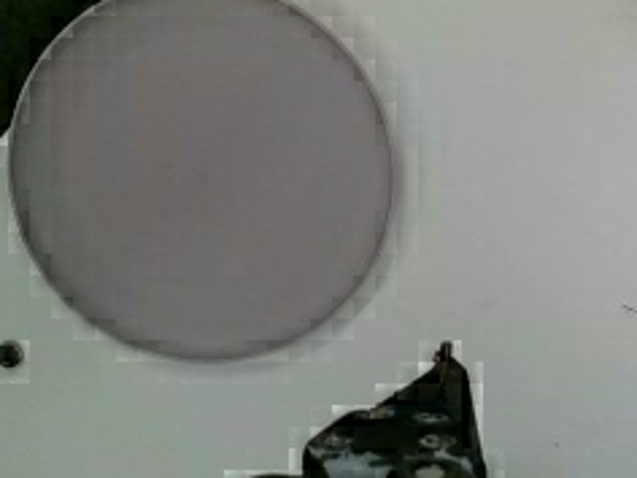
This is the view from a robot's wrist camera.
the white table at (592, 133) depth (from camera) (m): 0.523
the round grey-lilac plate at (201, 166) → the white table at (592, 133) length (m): 0.249
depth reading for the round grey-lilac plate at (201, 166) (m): 0.520
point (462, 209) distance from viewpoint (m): 0.530
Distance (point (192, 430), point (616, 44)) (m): 0.368
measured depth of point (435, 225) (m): 0.531
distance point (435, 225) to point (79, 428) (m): 0.258
